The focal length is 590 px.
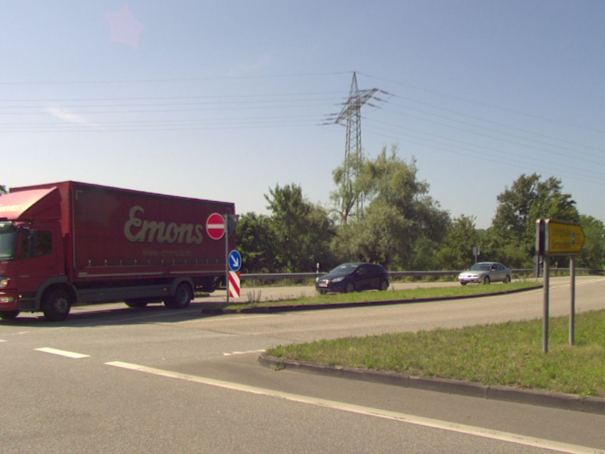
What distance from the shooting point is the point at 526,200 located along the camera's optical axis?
243ft

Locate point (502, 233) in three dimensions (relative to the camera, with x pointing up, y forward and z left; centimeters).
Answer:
(-88, 7510, -2554)

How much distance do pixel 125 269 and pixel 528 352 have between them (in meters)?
12.2

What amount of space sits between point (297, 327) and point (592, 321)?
633cm

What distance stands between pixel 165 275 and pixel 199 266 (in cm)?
164

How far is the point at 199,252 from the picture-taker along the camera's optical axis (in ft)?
65.9

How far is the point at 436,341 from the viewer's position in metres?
9.78

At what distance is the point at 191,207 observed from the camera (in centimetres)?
1991

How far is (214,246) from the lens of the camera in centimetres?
2073

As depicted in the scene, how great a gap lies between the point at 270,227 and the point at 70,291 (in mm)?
31632

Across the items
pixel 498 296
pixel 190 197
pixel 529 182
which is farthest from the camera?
pixel 529 182

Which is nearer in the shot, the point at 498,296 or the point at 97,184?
the point at 97,184

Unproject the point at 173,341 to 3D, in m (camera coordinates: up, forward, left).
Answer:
(-2.10, 11.06, 2.42)

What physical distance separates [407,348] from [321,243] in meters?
40.3

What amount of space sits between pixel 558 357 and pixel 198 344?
603 cm

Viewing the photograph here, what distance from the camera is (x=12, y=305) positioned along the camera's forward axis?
14.6m

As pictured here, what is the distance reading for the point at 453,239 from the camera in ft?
208

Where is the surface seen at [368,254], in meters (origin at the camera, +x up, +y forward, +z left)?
(-2.40, 52.26, -5.94)

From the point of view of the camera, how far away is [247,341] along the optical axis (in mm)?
10911

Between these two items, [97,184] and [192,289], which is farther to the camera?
[192,289]

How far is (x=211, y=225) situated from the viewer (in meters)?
17.6

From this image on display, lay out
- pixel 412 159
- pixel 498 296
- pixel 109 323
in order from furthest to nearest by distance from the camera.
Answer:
pixel 412 159 → pixel 498 296 → pixel 109 323

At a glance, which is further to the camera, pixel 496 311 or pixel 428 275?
pixel 428 275
